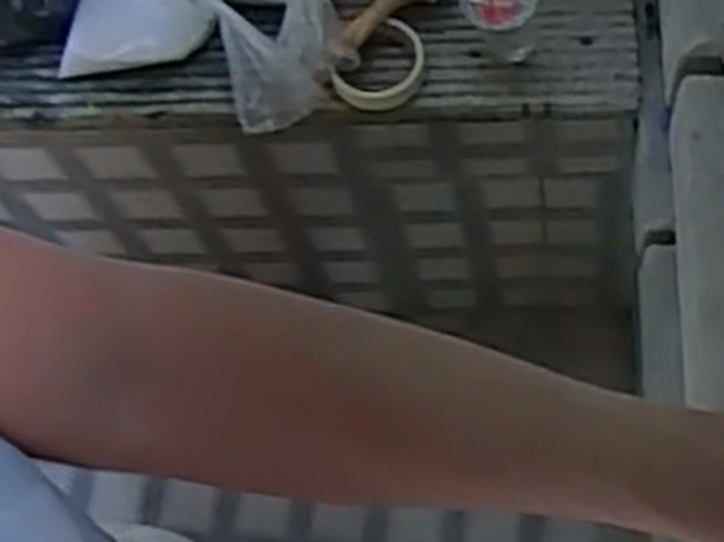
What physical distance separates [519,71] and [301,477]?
78.8 centimetres

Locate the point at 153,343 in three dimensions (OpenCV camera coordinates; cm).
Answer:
(-7.1, 2.5, 42.3)

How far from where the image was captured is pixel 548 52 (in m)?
1.163

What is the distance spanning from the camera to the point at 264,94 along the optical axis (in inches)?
45.28

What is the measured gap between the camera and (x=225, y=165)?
125.5 centimetres

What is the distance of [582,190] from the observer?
1292mm

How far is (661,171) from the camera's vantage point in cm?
113.1

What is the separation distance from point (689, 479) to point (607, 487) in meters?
0.030

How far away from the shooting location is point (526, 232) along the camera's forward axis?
4.513ft

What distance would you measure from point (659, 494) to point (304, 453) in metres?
0.128

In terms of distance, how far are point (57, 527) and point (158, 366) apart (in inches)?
2.45

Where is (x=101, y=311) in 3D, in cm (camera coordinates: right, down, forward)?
(-8.9, 1.4, 42.2)

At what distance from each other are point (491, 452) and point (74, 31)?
864 mm

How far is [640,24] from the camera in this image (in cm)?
117.2

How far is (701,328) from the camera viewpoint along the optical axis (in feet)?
2.516

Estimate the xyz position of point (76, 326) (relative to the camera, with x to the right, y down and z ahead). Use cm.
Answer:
(-9.7, 1.9, 42.1)

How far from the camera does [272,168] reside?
4.136 ft

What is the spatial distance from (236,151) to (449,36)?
0.815 feet
